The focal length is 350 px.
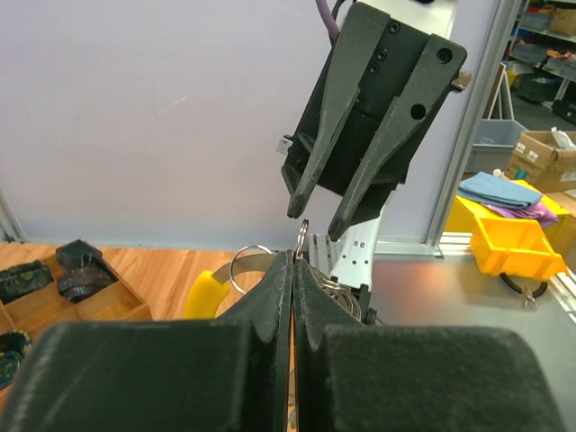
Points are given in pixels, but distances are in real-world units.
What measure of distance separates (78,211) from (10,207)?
0.516 ft

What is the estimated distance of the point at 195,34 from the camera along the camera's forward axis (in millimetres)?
615

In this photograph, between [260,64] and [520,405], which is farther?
[260,64]

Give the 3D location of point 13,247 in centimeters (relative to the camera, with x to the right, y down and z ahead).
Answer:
(-64.0, 6.6, 79.2)

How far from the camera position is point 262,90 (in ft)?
2.197

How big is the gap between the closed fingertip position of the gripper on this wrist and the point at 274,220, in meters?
0.689

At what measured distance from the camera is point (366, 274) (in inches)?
20.21

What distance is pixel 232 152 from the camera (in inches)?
29.20

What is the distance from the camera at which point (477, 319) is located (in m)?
0.671

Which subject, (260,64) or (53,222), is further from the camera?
(53,222)

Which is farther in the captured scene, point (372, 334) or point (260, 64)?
point (260, 64)

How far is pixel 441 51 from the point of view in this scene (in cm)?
17.5

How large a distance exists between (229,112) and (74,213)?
461mm

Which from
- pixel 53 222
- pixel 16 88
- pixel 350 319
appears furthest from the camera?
pixel 53 222

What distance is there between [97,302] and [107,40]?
470 mm

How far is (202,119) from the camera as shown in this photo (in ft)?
2.299

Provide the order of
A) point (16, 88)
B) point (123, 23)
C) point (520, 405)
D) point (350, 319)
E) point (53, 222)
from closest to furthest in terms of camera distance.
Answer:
point (520, 405) < point (350, 319) < point (123, 23) < point (16, 88) < point (53, 222)

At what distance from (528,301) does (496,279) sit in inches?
2.89

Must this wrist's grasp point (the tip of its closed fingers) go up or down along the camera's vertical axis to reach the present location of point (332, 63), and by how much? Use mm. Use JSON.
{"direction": "up", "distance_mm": 96}

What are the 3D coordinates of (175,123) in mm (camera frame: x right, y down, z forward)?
(-239, -192, 705)

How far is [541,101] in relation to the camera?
14.817ft

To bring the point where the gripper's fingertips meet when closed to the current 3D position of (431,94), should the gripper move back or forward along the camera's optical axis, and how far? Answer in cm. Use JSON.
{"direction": "forward", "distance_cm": 2.3}

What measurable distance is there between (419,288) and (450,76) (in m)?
0.631

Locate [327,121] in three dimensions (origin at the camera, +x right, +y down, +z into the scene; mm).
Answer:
(16, -46, 165)

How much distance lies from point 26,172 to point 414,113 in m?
0.879

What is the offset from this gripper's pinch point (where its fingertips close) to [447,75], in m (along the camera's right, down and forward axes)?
(0.077, -0.090, 0.024)

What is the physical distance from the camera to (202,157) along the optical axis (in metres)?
0.748
